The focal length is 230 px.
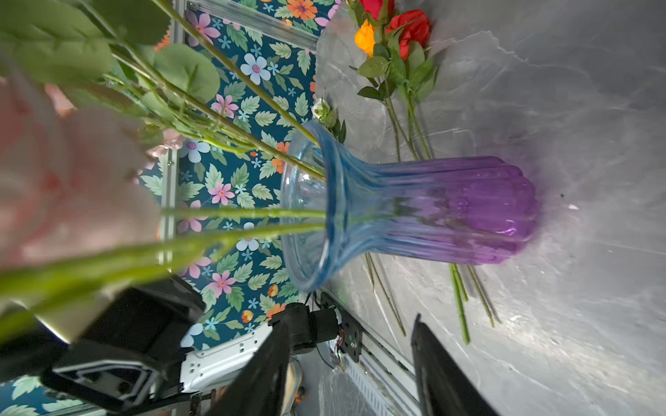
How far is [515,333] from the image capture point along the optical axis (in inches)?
9.00

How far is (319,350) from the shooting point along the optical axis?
653 mm

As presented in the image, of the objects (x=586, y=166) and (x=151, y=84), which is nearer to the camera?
(x=151, y=84)

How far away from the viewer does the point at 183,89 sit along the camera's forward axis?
0.143 meters

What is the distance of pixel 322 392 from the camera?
0.639m

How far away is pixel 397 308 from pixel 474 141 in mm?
266

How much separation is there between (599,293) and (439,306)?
16.4 centimetres

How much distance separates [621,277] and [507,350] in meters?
0.121

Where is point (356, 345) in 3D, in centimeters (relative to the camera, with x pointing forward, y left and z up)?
(47.8, -4.9, -25.9)

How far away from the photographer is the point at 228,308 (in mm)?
769

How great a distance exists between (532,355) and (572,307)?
0.061m

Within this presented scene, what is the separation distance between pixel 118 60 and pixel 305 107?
2.455ft

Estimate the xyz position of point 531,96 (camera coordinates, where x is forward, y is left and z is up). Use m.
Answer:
(0.216, -0.196, 0.103)

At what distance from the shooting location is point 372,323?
45.2 cm

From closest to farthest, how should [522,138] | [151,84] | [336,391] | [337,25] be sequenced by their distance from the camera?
1. [151,84]
2. [522,138]
3. [336,391]
4. [337,25]

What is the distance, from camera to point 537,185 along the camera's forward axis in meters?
0.211

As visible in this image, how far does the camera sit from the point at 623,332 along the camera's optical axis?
0.532 ft

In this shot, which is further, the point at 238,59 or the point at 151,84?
the point at 238,59

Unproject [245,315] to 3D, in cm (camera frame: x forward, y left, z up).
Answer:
(79.0, 28.0, -32.7)

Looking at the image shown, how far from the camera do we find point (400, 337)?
1.245ft

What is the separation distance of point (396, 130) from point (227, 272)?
0.649 metres

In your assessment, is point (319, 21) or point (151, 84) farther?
point (319, 21)

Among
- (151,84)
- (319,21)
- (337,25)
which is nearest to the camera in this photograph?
(151,84)
